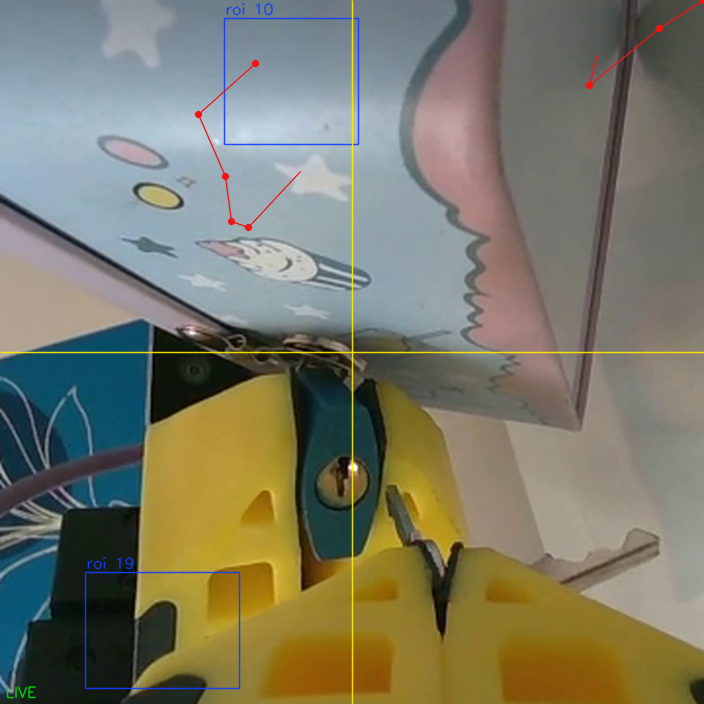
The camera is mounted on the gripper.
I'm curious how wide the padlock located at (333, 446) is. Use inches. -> 0.5 inches
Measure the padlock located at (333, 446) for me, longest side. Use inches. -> 1.1 inches
